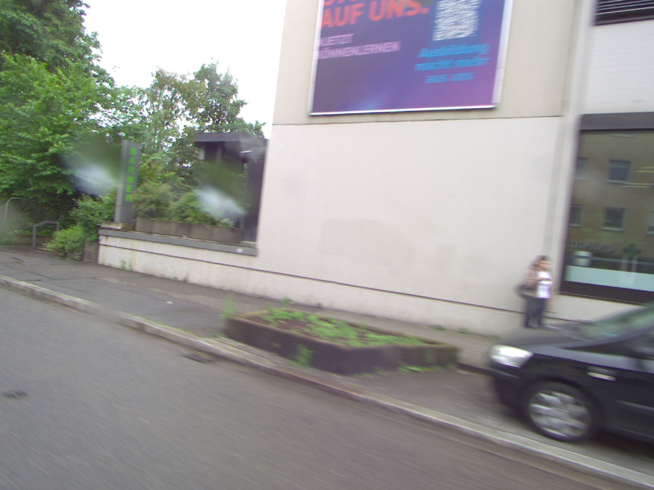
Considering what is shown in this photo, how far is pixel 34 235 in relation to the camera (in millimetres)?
15106

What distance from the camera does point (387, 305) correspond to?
880 centimetres

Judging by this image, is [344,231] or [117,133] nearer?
[344,231]

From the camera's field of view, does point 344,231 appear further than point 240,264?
No

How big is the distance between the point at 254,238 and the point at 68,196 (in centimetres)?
1127

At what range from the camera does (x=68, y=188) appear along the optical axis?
16.0 meters

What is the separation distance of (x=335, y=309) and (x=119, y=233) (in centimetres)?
740

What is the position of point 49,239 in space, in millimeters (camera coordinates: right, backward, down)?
(-11344, -16665, -207)

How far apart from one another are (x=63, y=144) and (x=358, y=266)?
1355cm

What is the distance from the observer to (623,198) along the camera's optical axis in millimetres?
12336

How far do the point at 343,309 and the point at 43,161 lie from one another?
1395 centimetres

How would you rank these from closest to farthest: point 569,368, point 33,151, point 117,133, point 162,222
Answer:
point 569,368 → point 162,222 → point 33,151 → point 117,133

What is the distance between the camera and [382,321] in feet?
28.4

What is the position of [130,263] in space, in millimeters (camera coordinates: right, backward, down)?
(-5863, -12262, 547)

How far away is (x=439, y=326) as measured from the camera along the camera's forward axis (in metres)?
8.30

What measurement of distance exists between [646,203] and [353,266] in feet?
29.9

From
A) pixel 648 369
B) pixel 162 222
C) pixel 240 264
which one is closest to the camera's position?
pixel 648 369

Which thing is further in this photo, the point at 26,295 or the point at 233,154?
the point at 233,154

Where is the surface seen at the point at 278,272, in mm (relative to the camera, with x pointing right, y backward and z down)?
(-1191, -10020, 656)

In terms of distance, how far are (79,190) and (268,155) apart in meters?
12.3

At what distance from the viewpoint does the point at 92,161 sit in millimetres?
17052

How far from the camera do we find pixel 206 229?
11194mm

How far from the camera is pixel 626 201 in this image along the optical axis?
1231 centimetres
